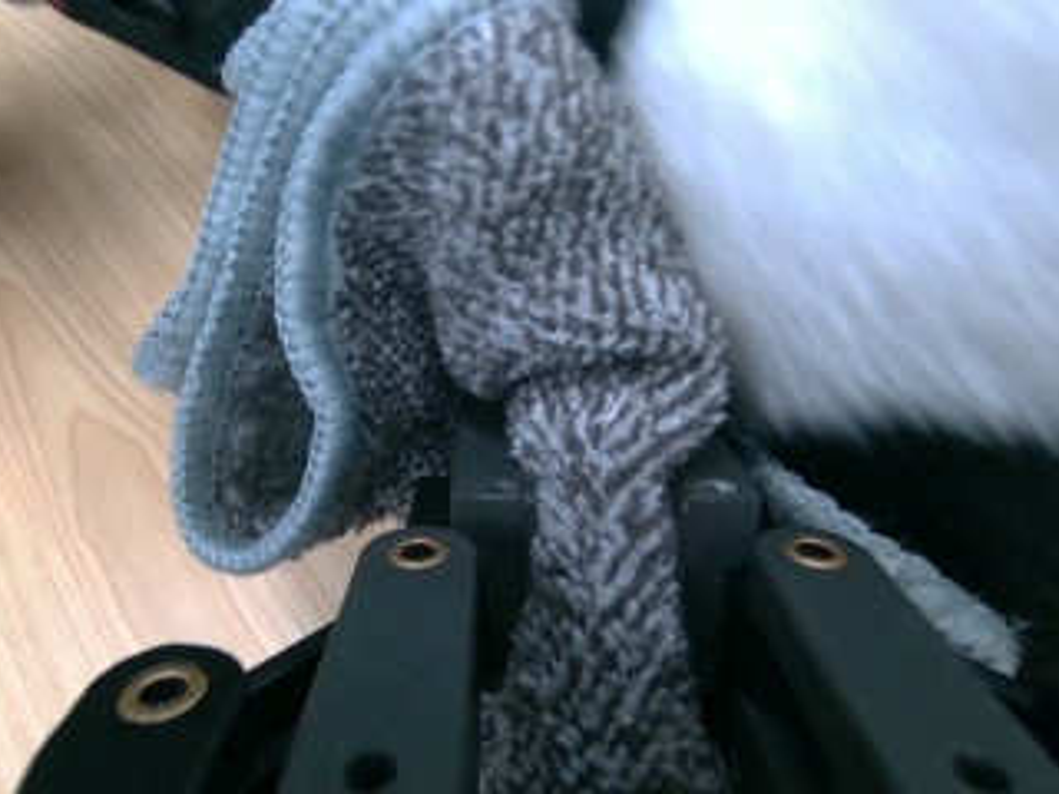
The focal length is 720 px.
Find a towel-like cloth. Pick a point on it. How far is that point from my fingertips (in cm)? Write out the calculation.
Where the fingertips would meet: at (571, 438), depth ~ 11.2 cm
Towel-like cloth: at (441, 256), depth ~ 8.2 cm
Ahead = object depth - fingertip depth = 8.2 - 11.2 = -3.0 cm
Right of the fingertips ~ -1.7 cm
Down from the fingertips ~ -2.3 cm
Straight-line distance = sqrt(ahead**2 + right**2 + down**2) = sqrt((-3.0)**2 + (-1.7)**2 + (-2.3)**2) = 4.1 cm
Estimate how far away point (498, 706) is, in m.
0.075
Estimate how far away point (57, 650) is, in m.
0.158
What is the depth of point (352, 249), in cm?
8.6
